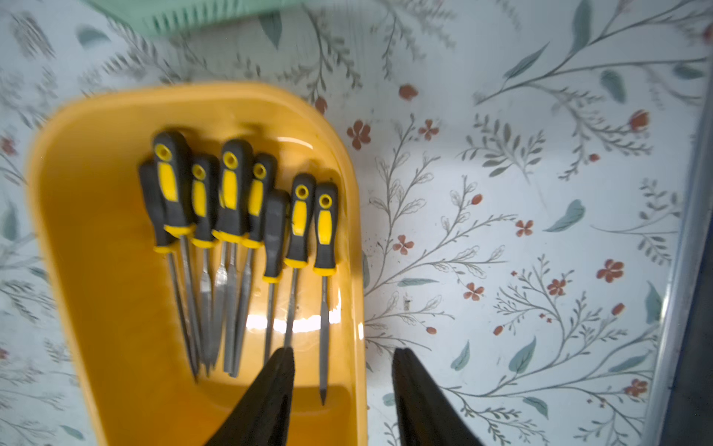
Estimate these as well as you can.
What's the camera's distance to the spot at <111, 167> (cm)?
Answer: 15.4
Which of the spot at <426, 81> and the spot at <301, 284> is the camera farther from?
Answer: spot at <301, 284>
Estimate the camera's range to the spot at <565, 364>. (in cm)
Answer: 20.6
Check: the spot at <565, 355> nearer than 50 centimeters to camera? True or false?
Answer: True
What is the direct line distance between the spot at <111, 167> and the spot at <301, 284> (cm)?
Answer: 14.5
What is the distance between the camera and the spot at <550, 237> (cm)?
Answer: 18.5
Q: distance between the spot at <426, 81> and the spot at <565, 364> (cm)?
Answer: 22.8
